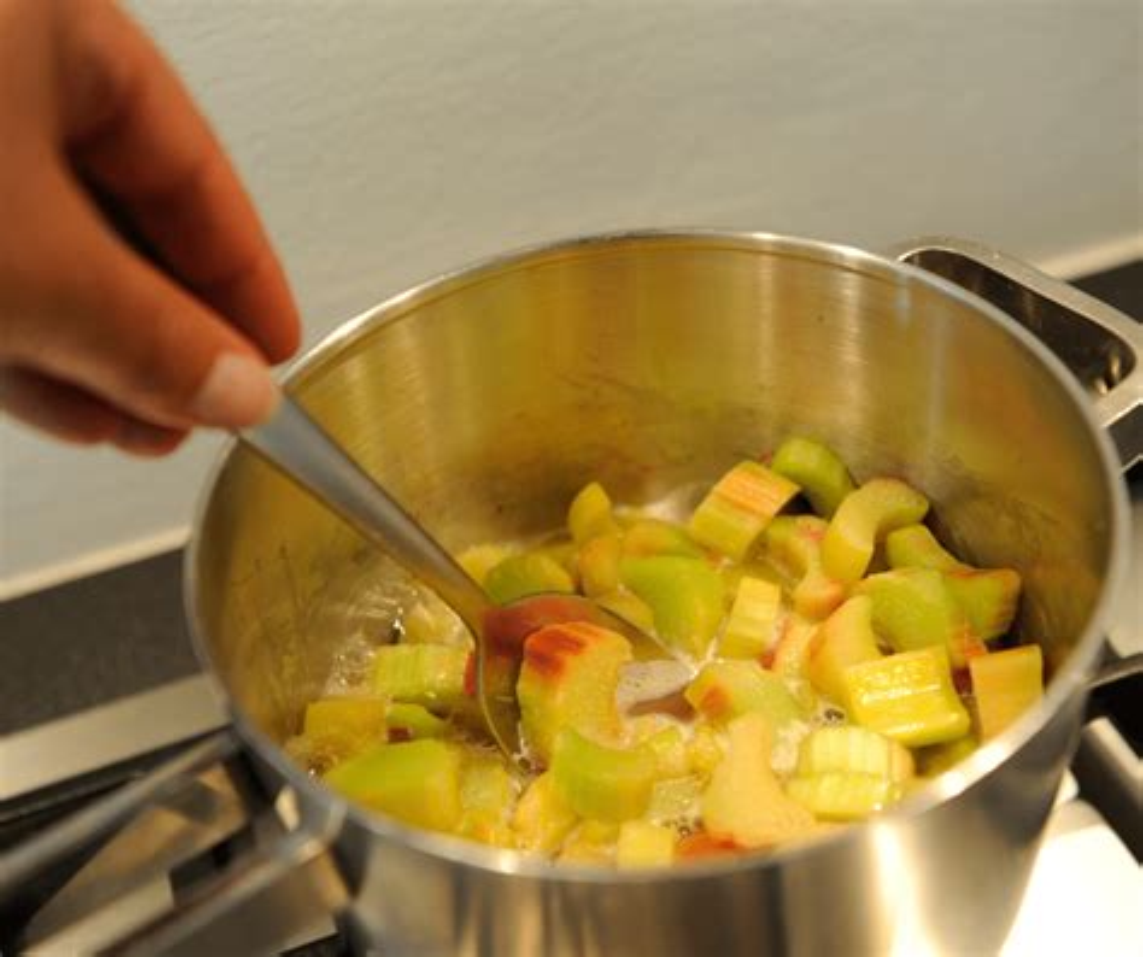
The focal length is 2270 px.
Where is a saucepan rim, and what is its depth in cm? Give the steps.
Pixel: (698, 866)
Opposite edges: (191, 606), (1124, 512)
Size in the image = sqrt((1124 - 191)**2 + (606 - 512)**2) = 938 px
Physical size ~ 19.5 cm
Depth = focal length * physical size / size in the image = 2270 * 19.5 / 938 = 47.2 cm
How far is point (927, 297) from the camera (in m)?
0.585
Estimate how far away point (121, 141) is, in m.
0.490
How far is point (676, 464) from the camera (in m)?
0.671
